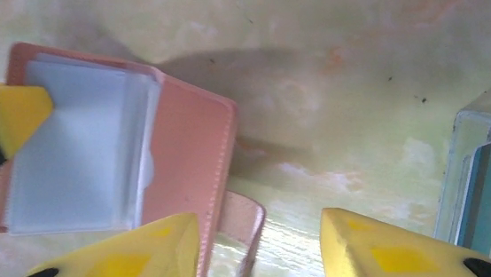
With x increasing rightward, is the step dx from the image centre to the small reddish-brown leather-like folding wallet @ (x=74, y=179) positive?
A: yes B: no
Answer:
B
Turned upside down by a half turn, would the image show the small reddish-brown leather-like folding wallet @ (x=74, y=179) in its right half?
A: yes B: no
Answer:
A
